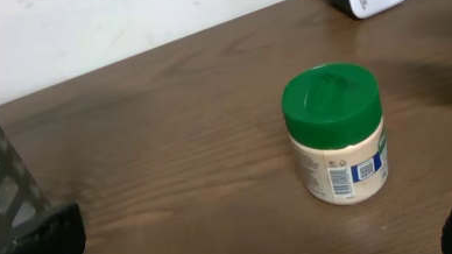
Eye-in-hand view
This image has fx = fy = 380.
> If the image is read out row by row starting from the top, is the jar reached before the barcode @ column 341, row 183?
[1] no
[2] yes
2
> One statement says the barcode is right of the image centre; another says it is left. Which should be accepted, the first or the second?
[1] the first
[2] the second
1
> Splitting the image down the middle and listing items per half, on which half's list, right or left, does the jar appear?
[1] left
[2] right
2
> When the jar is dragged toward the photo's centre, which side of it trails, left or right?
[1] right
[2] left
1
